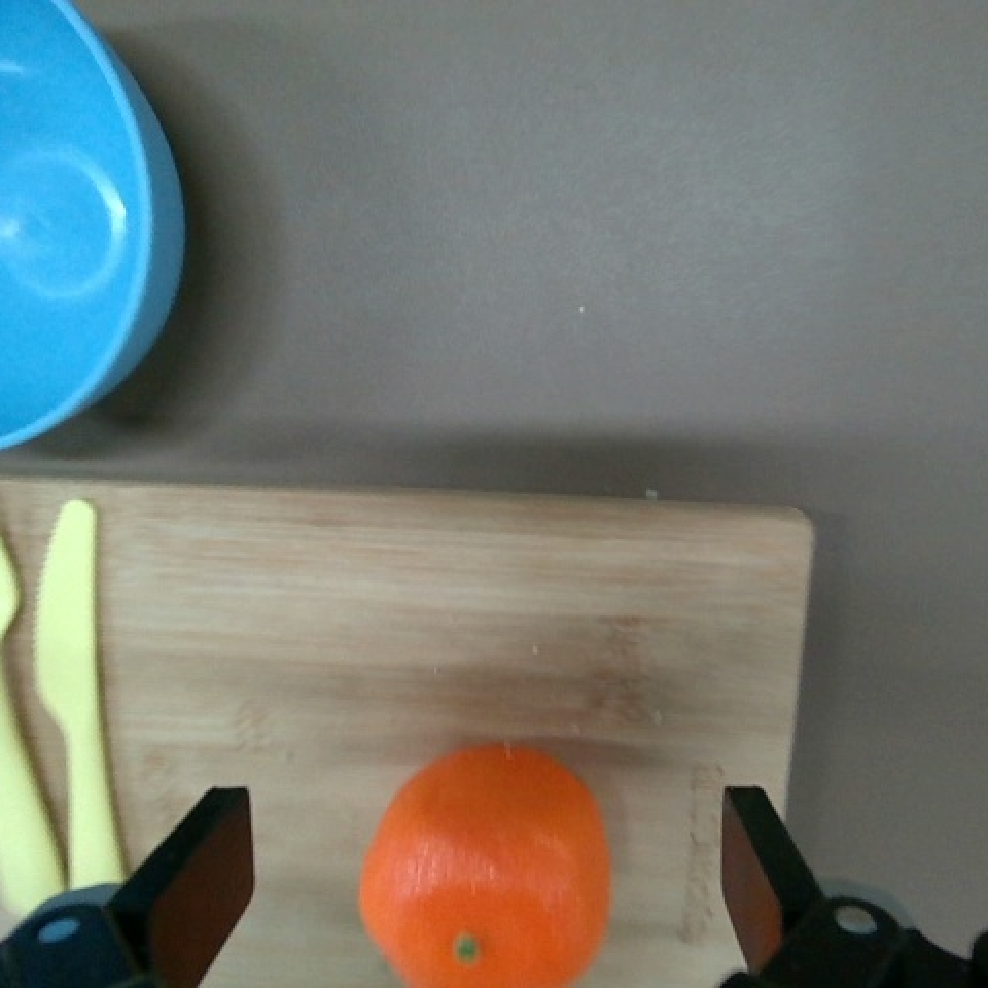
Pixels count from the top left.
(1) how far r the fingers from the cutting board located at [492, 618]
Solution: about 3.8 inches
